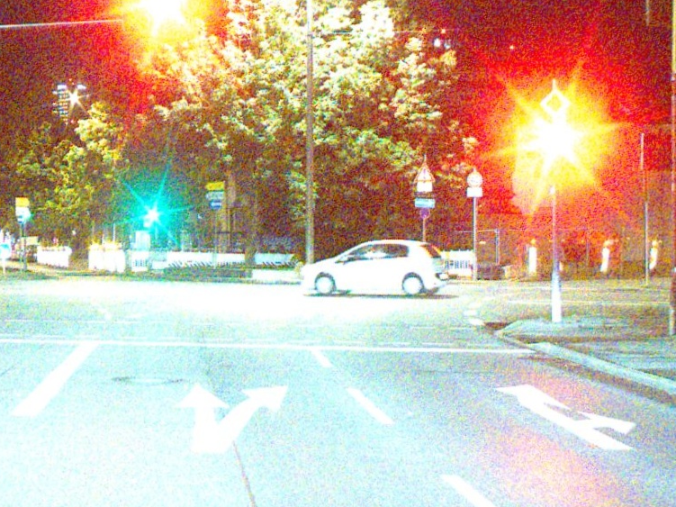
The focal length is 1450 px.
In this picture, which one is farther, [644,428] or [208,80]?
[208,80]

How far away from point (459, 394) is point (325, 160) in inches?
1808

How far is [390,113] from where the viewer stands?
63.8 meters

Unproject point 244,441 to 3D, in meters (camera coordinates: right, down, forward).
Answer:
(-0.75, 1.44, 11.67)

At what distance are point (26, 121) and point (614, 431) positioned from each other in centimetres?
6640

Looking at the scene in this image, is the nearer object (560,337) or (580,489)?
(580,489)

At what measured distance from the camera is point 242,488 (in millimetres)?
9434

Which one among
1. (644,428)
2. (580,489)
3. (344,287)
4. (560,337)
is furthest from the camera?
(344,287)

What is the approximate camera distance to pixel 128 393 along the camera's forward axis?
15078 mm

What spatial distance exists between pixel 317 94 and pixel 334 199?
4687mm

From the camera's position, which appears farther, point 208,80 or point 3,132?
point 3,132

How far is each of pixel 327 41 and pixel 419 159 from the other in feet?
31.5

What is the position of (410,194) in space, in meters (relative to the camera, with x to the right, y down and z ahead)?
(2.95, -2.34, 61.42)

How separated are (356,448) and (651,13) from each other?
1414 centimetres

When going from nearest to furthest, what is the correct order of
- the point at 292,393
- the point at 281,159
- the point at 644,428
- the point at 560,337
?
the point at 644,428
the point at 292,393
the point at 560,337
the point at 281,159

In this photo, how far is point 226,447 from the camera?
11.2m

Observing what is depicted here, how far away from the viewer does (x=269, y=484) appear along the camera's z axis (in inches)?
382

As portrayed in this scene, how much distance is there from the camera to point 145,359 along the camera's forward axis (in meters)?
19.3

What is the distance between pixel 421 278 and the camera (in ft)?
130

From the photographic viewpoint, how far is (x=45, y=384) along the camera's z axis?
15.9 metres

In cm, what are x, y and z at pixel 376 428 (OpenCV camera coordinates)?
(32, 145, 1274)

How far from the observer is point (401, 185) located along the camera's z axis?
61001 mm

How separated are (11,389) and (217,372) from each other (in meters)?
3.28
